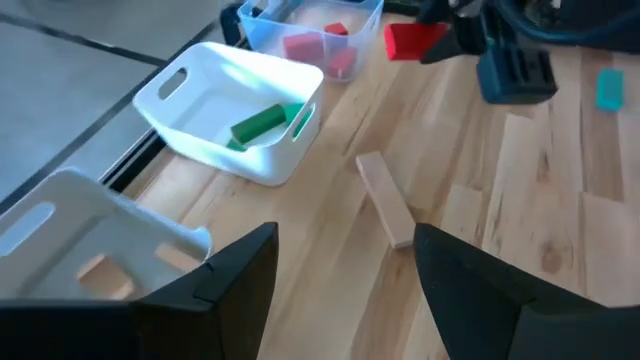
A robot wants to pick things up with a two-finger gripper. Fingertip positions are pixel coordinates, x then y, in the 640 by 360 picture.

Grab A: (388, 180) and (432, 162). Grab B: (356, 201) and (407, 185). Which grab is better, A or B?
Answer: B

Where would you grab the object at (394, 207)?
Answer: [[363, 204], [406, 192]]

